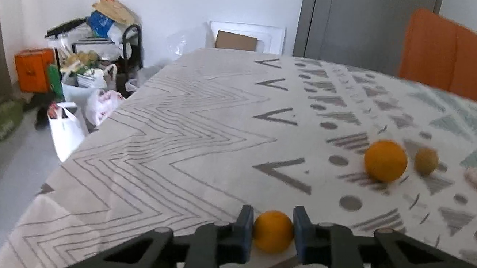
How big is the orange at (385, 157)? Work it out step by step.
Actual span ≈ 3.5 cm
Edge pixels: (385, 140), (385, 182)
Apparent span = 182 − 140 = 42 px
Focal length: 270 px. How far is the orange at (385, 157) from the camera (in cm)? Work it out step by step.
Depth = focal length × actual span ÷ apparent span = 270 × 3.5 ÷ 42 = 22.5 cm
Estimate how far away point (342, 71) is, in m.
0.43
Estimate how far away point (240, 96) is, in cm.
30.6
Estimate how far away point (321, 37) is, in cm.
154.5
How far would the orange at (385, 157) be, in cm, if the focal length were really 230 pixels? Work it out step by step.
Depth = focal length × actual span ÷ apparent span = 230 × 3.5 ÷ 42 = 19.2 cm
